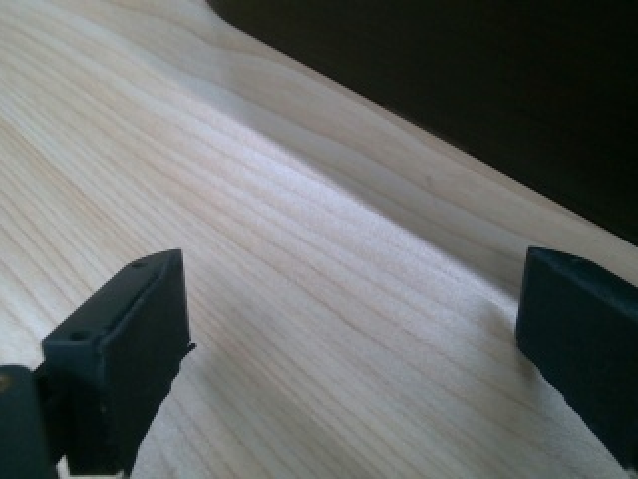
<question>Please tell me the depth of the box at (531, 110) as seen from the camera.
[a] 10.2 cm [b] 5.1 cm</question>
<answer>[a] 10.2 cm</answer>
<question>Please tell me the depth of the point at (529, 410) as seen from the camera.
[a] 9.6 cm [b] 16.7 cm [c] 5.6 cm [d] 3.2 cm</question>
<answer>[a] 9.6 cm</answer>
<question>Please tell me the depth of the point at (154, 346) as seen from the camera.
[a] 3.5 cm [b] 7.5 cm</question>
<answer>[b] 7.5 cm</answer>
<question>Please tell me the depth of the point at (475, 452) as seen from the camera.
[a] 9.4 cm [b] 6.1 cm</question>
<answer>[a] 9.4 cm</answer>
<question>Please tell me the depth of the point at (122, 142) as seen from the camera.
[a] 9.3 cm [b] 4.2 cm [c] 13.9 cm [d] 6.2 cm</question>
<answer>[c] 13.9 cm</answer>
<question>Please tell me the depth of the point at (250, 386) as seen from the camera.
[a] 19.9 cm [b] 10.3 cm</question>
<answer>[b] 10.3 cm</answer>
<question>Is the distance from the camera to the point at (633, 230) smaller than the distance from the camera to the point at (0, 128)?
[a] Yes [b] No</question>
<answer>[a] Yes</answer>
